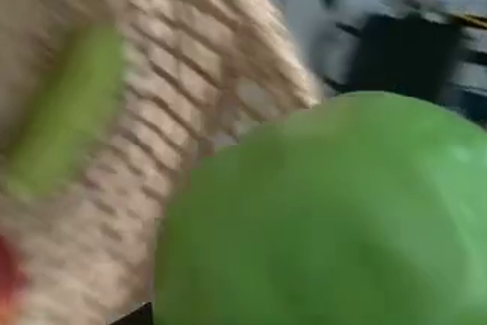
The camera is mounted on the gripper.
One statement says the green pod is right of the image centre; another says it is left. Which should be accepted, the first or the second?
The second.

If a laser dot intended for the round green fruit at (x=357, y=283) fell on the green pod, would the dot be off to the left or right of where it should be?
Left.

Which side should I shove the round green fruit at (x=357, y=283) from, left or right, so it slides out of the frame across the more distant side edge?
Right.

In a y-up frame laid over the photo, is the y component of the offset vector from the green pod toward the round green fruit at (x=357, y=283) positive or negative?
Negative.

